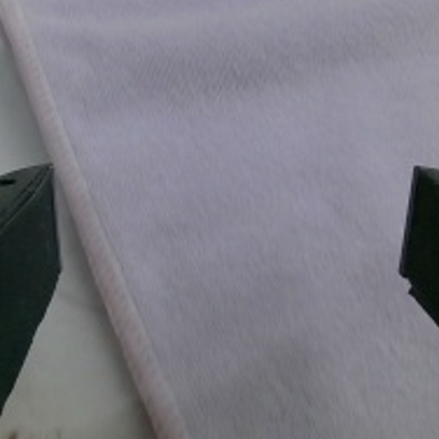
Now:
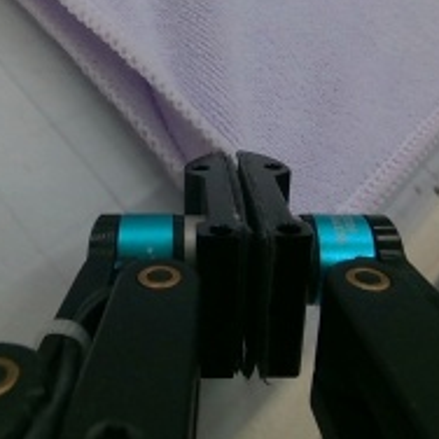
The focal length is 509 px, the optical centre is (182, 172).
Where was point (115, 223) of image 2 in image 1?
on the gripper
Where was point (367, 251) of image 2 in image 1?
on the gripper
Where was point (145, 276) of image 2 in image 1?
on the gripper
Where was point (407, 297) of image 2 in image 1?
on the gripper
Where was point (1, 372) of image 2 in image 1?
on the gripper
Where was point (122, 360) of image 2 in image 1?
on the gripper
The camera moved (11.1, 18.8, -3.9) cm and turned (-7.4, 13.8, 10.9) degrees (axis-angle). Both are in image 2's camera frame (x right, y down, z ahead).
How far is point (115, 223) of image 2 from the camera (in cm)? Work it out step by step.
Same point in image 1: it moves with the camera, so can't triangulate
Depth by eye ≈ 8.4 cm
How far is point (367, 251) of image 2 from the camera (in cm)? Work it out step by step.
Same point in image 1: it moves with the camera, so can't triangulate
Depth by eye ≈ 8.1 cm
